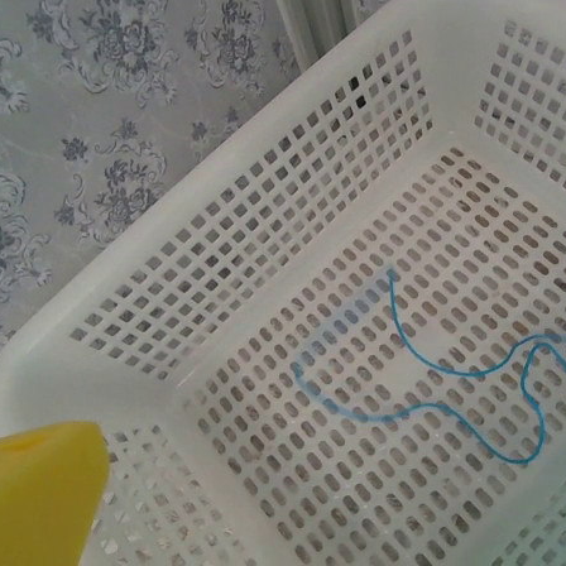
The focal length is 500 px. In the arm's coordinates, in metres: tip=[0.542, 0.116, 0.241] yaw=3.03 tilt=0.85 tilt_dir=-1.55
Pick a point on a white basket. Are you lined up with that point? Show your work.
White basket: at (492, 145)
Going straight down, the gripper lands at: (404, 464)
Gap right in the picture: about 0.069 m
Gap up in the picture: about 0.200 m
Picture right, in the arm's axes = (cos(yaw), sin(yaw)) = (cos(3.03), sin(3.03)) = (-0.994, 0.111)
Picture up, in the arm's axes = (-sin(yaw), cos(yaw)) = (-0.111, -0.994)
Move = gap right * picture right + gap up * picture up = 0.069 * (-0.994, 0.111) + 0.200 * (-0.111, -0.994) = (-0.091, -0.191) m
New position = tip + move = (0.542, 0.116) + (-0.091, -0.191) = (0.451, -0.075) m
Distance to move = sqrt((-0.091)^2 + (-0.191)^2) = 0.212 m
Lined up (within 0.02 m)? 0.212 >= 0.02, so no
